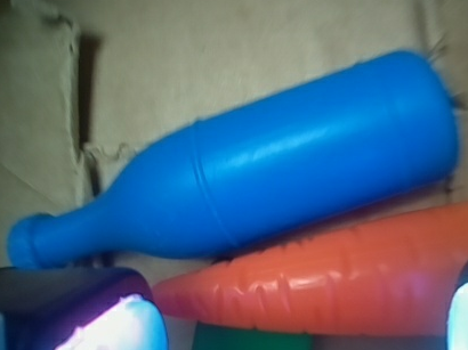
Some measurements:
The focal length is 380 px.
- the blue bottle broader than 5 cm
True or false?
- False
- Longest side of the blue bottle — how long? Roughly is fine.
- 11 cm
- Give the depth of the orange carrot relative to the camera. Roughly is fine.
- 8 cm
